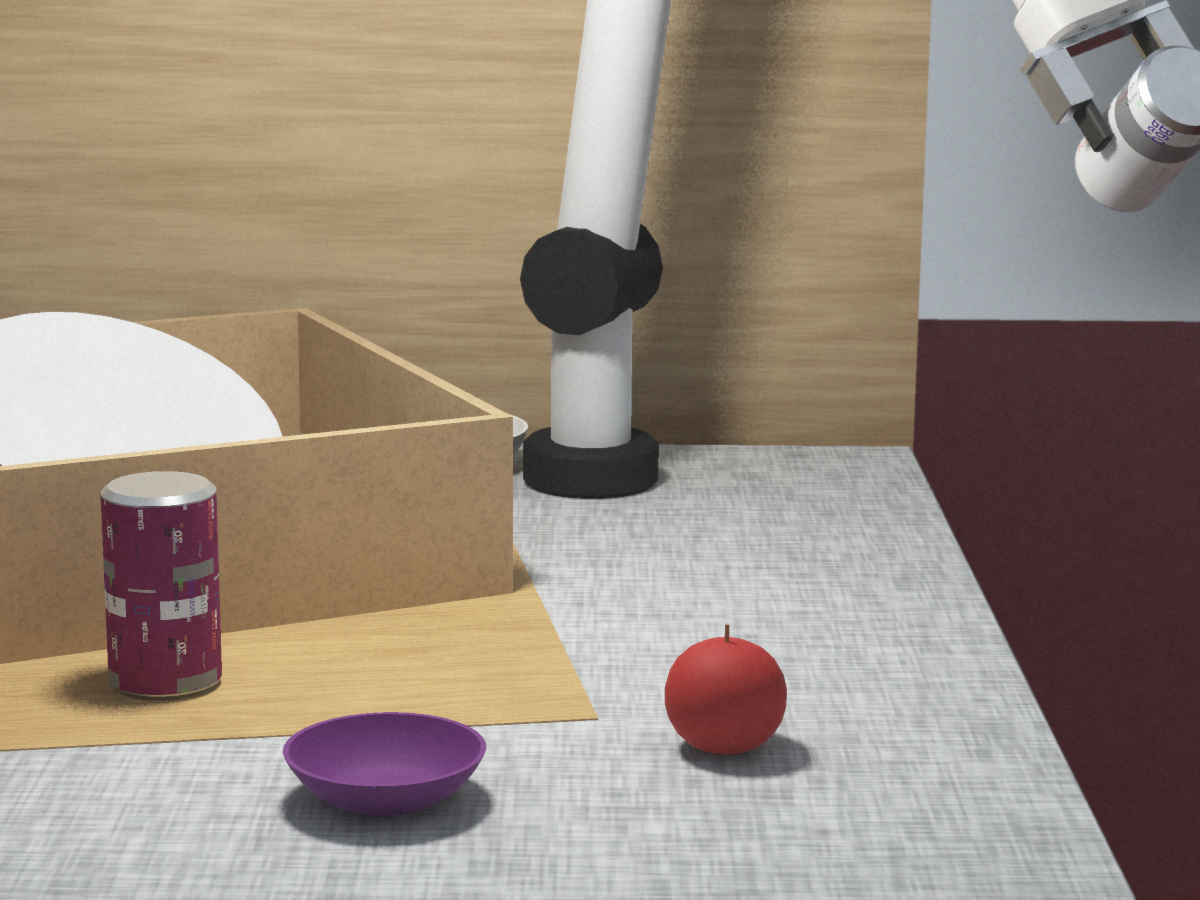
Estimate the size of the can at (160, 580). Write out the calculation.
Actual size ≈ 13.2 cm
Endpoints: (157, 471), (165, 699)
Size in pixels = √((165 − 157)² + (699 − 471)²) = 228 px
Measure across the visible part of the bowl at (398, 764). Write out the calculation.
Actual size ≈ 10.1 cm
Endpoints: (288, 764), (478, 764)
Size in pixels = 478 − 288 = 190 px
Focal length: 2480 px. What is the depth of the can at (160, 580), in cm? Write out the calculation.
Depth = focal length × actual size / size in pixels = 2480 × 13.2 / 228 = 143.6 cm
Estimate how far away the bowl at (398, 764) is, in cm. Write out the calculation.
Depth = focal length × actual size / size in pixels = 2480 × 10.1 / 190 = 131.8 cm
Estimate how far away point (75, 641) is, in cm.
151.1
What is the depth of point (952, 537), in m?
1.777
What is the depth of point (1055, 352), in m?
5.766
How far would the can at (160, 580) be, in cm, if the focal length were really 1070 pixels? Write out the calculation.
Depth = focal length × actual size / size in pixels = 1070 × 13.2 / 228 = 61.9 cm
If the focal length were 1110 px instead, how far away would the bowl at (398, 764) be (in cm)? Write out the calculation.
Depth = focal length × actual size / size in pixels = 1110 × 10.1 / 190 = 59.0 cm
